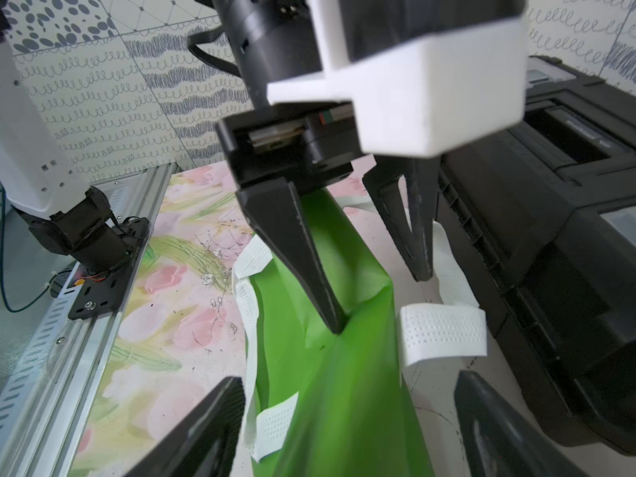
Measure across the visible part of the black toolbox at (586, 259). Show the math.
Actual size ≈ 34.8 cm
Endpoints: (586, 75), (586, 443)
Size in the image = 443 - 75 = 368 px
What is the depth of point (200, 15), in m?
0.525
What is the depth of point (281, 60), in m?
0.123
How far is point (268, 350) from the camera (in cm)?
20.6
